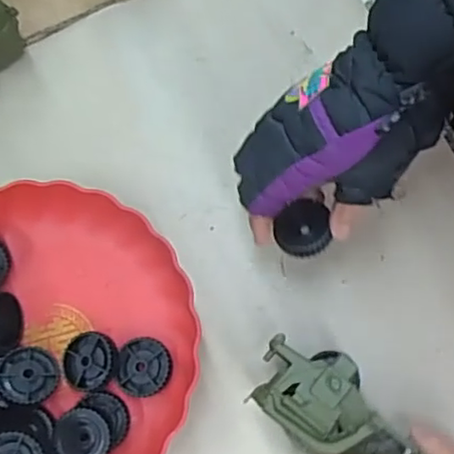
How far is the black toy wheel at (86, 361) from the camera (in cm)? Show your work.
Edge pixels: (90, 331), (90, 391)
True span ≈ 4.6 cm
Span in pixels = 391 − 331 = 60 px
Focal length ≈ 630 px
Depth = focal length × true span ÷ span in pixels = 630 × 4.6 ÷ 60 = 48.3 cm
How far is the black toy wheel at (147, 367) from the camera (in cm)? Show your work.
Edge pixels: (143, 337), (143, 397)
True span ≈ 4.7 cm
Span in pixels = 397 − 337 = 60 px
Depth = focal length × true span ÷ span in pixels = 630 × 4.7 ÷ 60 = 49.4 cm
